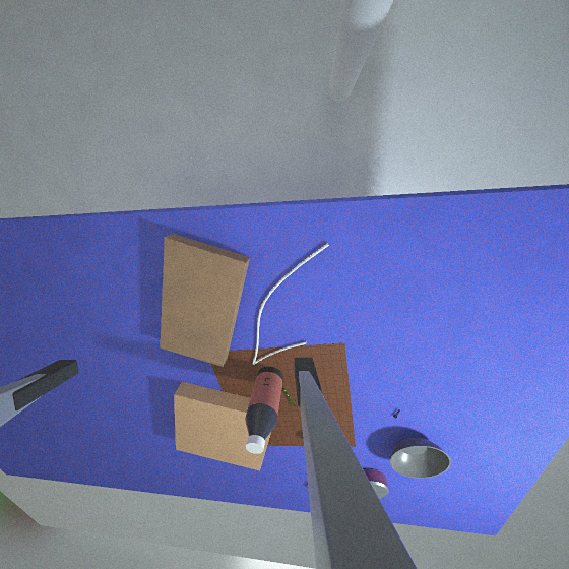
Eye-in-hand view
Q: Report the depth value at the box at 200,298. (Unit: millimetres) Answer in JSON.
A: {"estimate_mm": 423}
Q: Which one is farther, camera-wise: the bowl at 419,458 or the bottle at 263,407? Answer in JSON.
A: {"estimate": "bowl"}
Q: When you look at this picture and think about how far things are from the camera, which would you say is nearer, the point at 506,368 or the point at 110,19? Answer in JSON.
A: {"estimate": "point at 506,368"}
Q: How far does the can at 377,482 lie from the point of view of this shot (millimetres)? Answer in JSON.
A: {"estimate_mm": 605}
